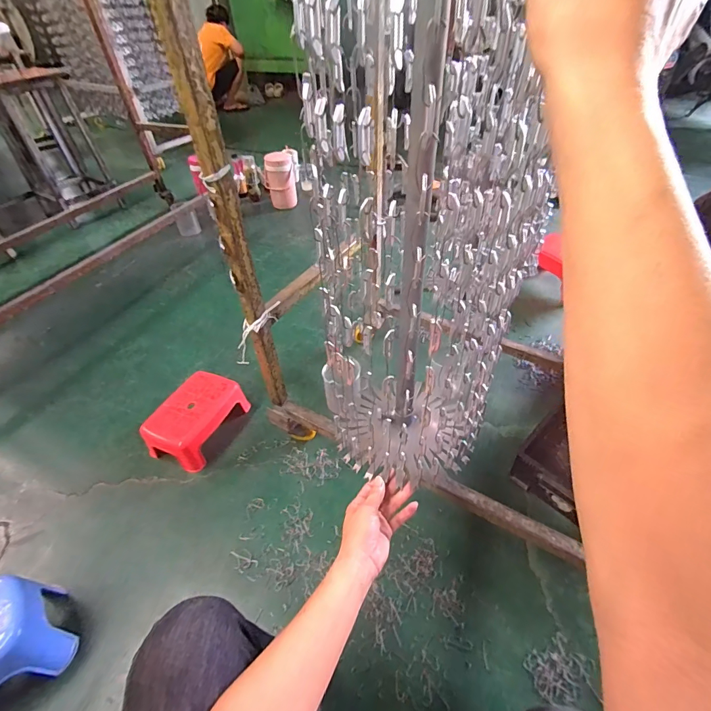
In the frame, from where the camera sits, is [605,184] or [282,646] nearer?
[605,184]

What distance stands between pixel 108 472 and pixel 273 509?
0.451m

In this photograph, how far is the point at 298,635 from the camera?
38.4cm

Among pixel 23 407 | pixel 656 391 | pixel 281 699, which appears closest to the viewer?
pixel 656 391

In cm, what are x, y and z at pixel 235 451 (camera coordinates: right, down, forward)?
(-31.5, 25.3, 101.2)

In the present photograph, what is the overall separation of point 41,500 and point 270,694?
892 mm

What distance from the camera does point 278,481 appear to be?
94.7 cm

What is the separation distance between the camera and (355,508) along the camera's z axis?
1.613 ft

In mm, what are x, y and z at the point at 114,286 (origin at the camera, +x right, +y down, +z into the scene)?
(-1074, -305, 1712)

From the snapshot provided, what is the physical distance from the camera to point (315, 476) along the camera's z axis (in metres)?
0.952

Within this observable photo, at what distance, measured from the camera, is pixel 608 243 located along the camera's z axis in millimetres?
154

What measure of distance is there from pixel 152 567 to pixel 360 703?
0.496m

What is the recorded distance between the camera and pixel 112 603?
78.4cm

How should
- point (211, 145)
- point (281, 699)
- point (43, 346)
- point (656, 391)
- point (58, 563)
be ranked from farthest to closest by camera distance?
point (43, 346) > point (58, 563) > point (211, 145) > point (281, 699) > point (656, 391)

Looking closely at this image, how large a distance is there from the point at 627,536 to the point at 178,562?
3.008 ft

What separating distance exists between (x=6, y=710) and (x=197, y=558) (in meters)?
0.357

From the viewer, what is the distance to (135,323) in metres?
1.439

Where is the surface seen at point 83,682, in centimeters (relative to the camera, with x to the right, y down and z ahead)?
(-49.3, 59.2, 69.7)

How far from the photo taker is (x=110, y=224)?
212.6 centimetres

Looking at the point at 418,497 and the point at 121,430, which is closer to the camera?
the point at 418,497

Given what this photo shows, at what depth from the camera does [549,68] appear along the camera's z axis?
15.9 cm

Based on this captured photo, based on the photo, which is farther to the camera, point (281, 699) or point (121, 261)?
point (121, 261)

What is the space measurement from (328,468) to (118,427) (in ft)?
2.041
